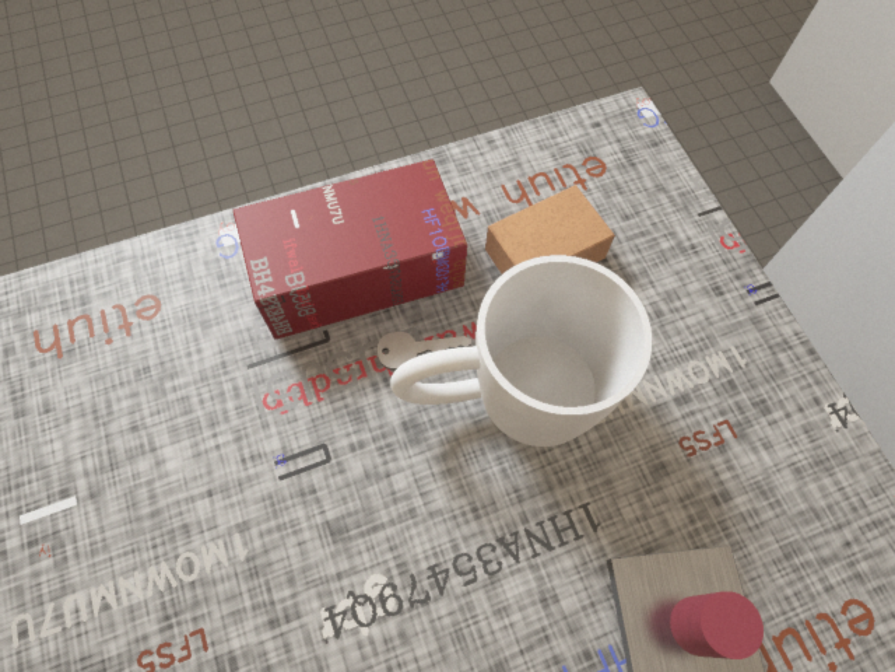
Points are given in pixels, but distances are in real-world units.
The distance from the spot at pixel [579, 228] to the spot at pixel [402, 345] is 11.3cm.
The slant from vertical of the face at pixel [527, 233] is 90 deg.
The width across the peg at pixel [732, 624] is 2.4cm.
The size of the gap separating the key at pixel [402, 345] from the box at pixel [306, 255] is 1.6cm.
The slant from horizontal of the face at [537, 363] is 0 deg.
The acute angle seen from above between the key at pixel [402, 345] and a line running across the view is 8 deg.
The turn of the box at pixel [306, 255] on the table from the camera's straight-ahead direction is 70 deg.
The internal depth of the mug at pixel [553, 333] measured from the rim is 6.9cm.
